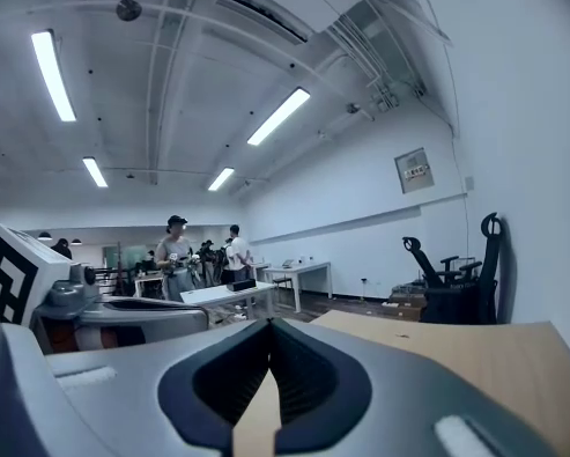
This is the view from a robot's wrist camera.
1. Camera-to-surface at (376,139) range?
2.61 m.
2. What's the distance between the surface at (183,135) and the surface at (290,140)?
2.19 m.
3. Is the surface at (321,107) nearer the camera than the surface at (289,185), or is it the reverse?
The surface at (321,107).
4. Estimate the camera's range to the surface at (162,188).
4.60 m.
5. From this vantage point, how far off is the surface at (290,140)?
3.45 m.
